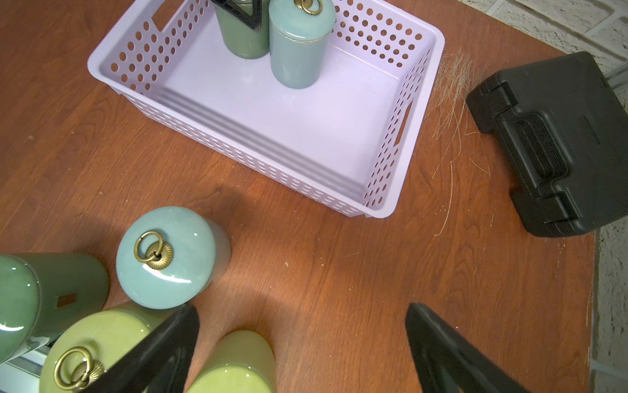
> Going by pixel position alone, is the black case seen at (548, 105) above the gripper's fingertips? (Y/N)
Y.
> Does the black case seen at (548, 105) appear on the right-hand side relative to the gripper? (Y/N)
Y.
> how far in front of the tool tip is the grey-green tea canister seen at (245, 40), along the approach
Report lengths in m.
Estimated 0.29 m.
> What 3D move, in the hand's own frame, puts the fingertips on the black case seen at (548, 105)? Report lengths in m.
Measured from the fingertips in the gripper frame, the black case seen at (548, 105) lies 0.34 m to the right, 0.05 m up and 0.26 m forward.
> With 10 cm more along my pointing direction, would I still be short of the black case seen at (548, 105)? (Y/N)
Y.
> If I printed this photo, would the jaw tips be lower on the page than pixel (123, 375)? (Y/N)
N.
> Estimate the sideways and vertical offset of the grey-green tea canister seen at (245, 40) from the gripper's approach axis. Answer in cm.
Move the gripper 8 cm to the left and 13 cm up.
